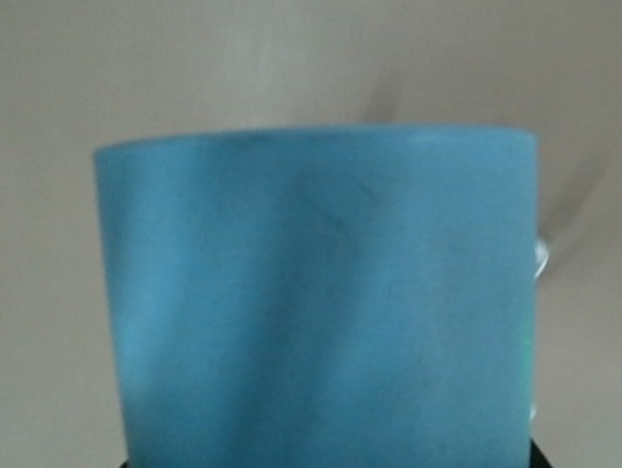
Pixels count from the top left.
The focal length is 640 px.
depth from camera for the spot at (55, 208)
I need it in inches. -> That's 21.7 inches.
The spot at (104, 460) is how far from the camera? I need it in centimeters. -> Somewhere near 83.6 centimeters.
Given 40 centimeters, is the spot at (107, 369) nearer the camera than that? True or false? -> false
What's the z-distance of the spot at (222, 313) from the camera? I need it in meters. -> 0.096 meters, roughly.
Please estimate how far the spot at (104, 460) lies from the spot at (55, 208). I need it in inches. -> I get 16.5 inches.
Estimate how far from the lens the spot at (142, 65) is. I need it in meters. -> Around 0.447 meters.
